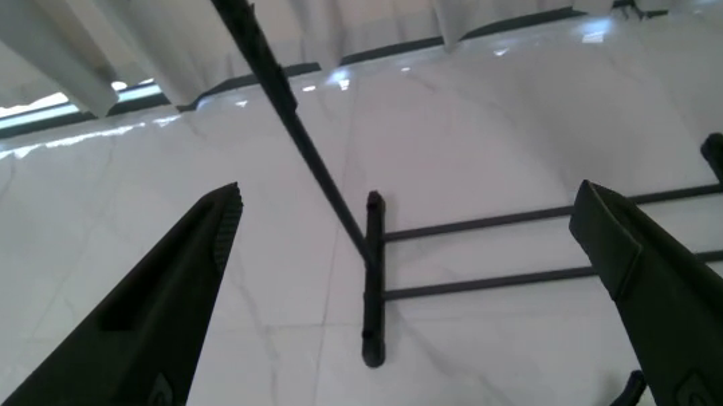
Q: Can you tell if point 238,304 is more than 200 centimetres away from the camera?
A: No.
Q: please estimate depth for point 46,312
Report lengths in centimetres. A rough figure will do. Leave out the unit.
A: 115
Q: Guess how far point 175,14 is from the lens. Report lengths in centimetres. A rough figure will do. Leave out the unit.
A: 134
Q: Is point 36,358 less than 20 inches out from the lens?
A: No.
